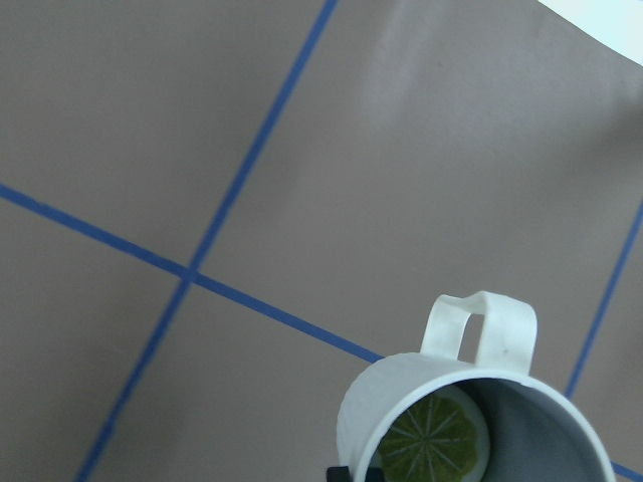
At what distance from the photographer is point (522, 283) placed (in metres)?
0.473

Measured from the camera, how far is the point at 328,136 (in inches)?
16.91

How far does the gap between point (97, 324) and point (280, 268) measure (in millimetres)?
159

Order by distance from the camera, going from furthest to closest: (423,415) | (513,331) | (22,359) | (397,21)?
(397,21) > (22,359) > (423,415) > (513,331)

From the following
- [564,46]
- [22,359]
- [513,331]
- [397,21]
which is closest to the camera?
[513,331]

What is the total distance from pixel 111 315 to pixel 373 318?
230 millimetres

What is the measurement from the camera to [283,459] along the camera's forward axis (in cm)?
42.0

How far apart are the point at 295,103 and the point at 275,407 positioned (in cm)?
27.4

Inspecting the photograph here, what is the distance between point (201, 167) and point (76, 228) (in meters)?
0.113

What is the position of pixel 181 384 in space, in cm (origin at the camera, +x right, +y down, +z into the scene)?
(-12.1, 12.1, 40.2)

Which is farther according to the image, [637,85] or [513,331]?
[637,85]

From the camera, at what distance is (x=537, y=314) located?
47.7 centimetres

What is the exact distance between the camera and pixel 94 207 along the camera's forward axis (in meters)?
0.387

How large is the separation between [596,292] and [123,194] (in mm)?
476

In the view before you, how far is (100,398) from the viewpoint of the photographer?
388mm

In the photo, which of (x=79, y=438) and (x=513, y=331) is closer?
(x=513, y=331)

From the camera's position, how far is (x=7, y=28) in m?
0.373

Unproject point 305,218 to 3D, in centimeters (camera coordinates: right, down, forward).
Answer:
(-1.5, -2.3, 42.5)

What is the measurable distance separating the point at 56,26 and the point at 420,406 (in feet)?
1.312

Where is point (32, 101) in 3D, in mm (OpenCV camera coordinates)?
(-234, -115, 377)

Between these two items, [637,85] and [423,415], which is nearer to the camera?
[423,415]

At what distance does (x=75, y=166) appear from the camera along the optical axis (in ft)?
1.260

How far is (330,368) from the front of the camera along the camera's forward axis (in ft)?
1.410
